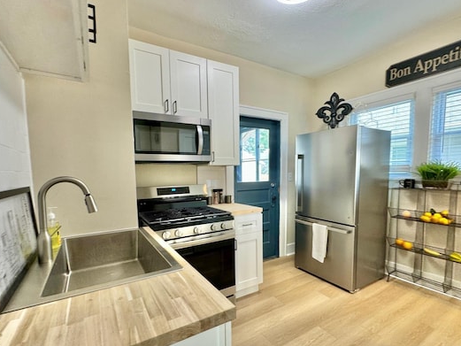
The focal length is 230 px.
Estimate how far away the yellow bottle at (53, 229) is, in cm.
120.5
